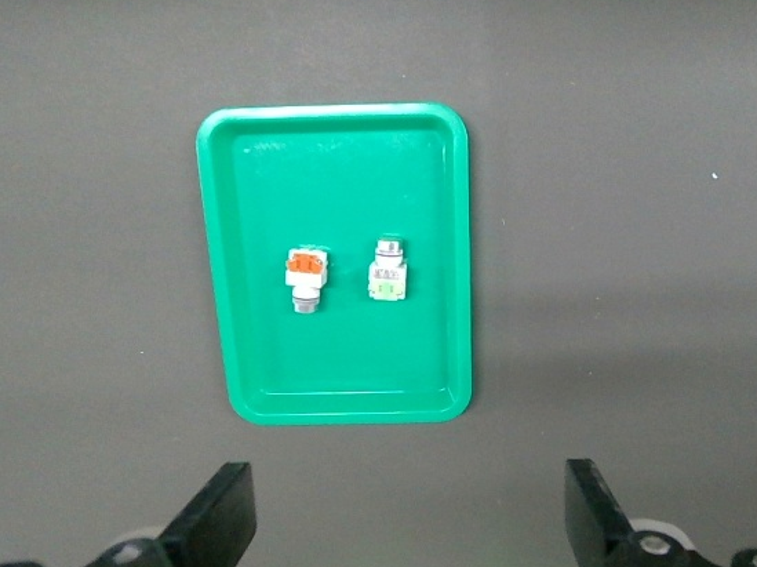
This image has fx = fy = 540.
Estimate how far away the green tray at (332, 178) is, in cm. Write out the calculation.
Physical size: about 33.0 cm
Opposite edges: (331, 106), (339, 422)
Size in the image = sqrt((339 - 331)^2 + (422 - 106)^2) = 316 px
Depth = focal length * physical size / size in the image = 540 * 33.0 / 316 = 56.4 cm
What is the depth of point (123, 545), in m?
0.107
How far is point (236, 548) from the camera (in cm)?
13.9
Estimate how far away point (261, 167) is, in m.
0.546
